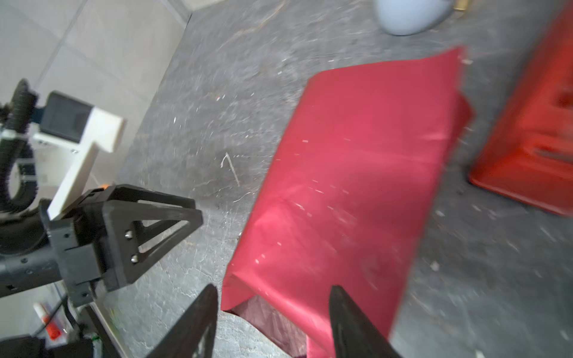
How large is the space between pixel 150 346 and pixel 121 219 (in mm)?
262

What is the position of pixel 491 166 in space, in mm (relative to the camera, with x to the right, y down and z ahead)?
(168, -10, 155)

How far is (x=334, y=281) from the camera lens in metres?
0.139

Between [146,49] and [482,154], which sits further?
[146,49]

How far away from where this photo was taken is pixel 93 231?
0.161 m

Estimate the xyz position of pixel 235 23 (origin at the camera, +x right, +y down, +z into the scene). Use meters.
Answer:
(-0.090, -0.335, 0.459)

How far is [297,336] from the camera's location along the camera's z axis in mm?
216

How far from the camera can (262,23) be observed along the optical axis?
0.408 m

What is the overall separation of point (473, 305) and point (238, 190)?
0.907 ft

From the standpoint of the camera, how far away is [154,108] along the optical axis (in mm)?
525

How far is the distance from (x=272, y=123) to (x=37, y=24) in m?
0.548

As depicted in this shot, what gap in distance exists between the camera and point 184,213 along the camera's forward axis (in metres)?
0.198

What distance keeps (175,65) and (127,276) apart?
0.536 metres

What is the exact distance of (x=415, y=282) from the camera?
0.183 metres

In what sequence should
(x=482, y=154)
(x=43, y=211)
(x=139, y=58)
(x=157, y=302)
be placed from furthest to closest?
(x=139, y=58)
(x=157, y=302)
(x=482, y=154)
(x=43, y=211)

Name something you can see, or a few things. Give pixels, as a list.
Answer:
- red tape dispenser [533, 139]

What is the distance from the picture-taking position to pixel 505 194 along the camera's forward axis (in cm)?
16.5

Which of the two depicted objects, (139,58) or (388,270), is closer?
(388,270)
